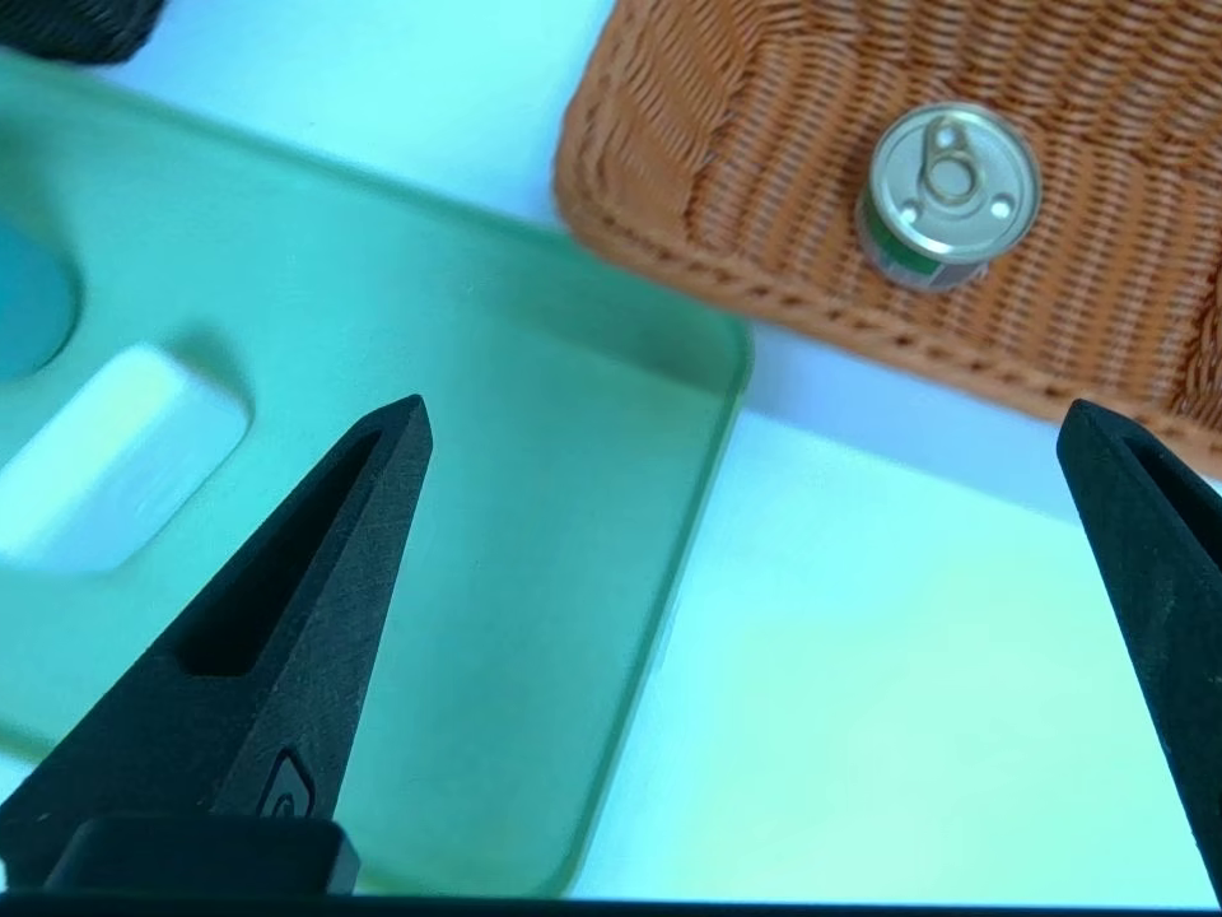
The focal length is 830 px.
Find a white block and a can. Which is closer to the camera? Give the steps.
White block: at (99, 479), depth: about 27.9 cm
Can: at (954, 180), depth: about 31.7 cm
Comparison: 27.9 < 31.7
Answer: white block
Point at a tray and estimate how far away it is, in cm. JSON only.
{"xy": [349, 294], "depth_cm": 35.2}
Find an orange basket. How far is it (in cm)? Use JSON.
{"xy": [1214, 297], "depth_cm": 34.7}
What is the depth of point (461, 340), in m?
0.349
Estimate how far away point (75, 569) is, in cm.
30.2
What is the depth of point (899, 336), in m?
0.263
